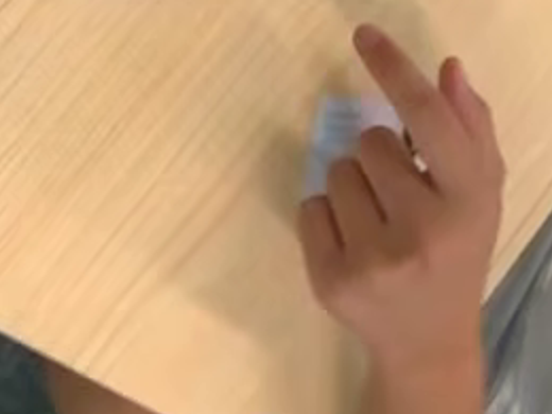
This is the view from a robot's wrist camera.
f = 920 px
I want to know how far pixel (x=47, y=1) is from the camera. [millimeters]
About 359 millimeters from the camera.
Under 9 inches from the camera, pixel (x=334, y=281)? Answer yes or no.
No
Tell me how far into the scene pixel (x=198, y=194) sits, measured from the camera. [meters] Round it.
Maybe 0.43 meters.
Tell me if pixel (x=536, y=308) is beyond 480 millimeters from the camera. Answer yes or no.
Yes
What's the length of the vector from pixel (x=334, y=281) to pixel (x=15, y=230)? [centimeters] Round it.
Approximately 14 centimeters.
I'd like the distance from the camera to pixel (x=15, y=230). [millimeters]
I'd estimate 381 millimeters.
